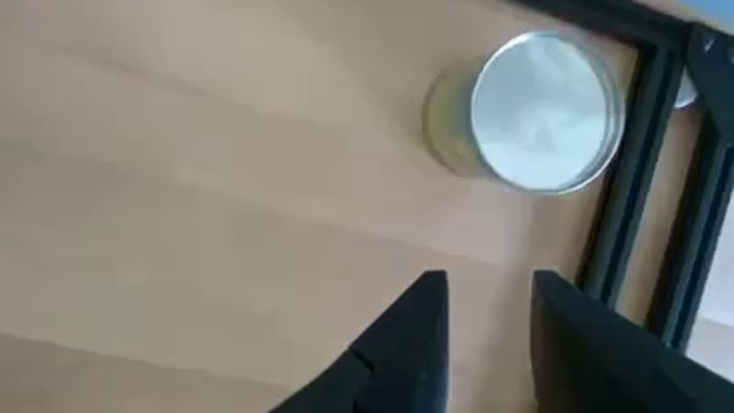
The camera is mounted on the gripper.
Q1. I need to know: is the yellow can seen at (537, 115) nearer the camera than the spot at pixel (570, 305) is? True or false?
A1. False.

